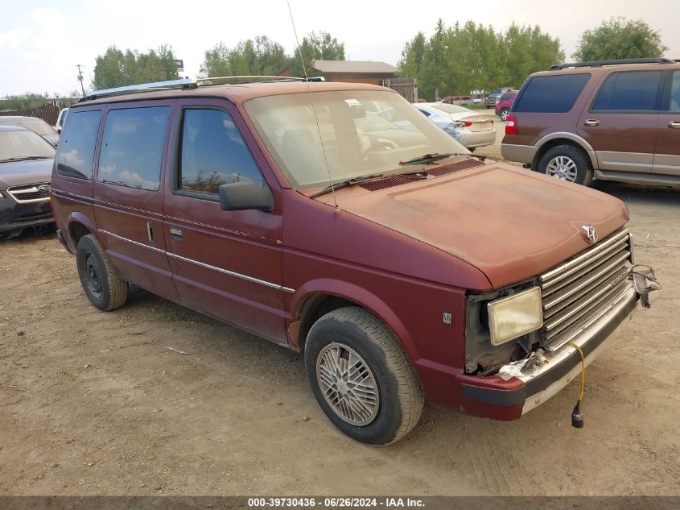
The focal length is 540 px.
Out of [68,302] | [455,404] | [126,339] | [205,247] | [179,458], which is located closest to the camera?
[455,404]

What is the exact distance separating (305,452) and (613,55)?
52.7 metres

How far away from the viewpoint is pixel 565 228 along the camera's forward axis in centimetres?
292

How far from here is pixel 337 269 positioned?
295 cm

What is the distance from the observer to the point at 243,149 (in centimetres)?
347

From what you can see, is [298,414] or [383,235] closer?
[383,235]

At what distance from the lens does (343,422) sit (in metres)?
3.21

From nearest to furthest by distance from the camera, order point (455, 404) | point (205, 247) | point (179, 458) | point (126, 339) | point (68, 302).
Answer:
1. point (455, 404)
2. point (179, 458)
3. point (205, 247)
4. point (126, 339)
5. point (68, 302)

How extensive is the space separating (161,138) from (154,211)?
55cm

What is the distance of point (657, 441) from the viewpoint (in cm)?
297

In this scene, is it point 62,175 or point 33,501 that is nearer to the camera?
point 33,501

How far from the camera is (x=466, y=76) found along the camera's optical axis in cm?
5509

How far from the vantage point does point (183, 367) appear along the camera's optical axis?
4.22 m

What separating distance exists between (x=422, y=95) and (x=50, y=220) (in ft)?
178

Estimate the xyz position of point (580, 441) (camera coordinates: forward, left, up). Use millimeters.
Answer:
(3031, -1340, -1035)

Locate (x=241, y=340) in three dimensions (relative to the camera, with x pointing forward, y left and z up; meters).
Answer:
(4.62, 0.84, -0.72)

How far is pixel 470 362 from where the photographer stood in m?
2.55

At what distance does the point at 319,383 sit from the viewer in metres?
3.26

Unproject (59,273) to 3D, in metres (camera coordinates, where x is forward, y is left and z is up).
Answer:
(6.97, 3.60, -0.24)

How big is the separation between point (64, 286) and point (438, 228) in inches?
209

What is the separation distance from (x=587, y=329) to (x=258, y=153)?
7.00 ft

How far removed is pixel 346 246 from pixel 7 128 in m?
9.35
